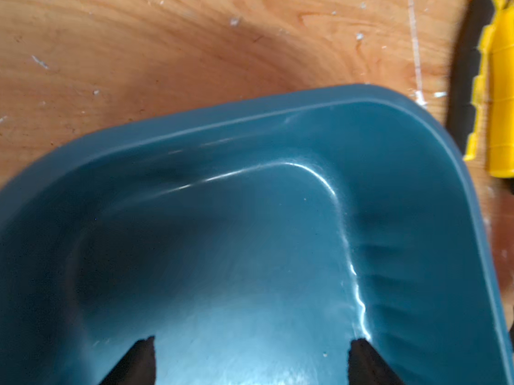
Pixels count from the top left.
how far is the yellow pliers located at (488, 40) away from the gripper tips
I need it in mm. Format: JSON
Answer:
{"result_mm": 239}
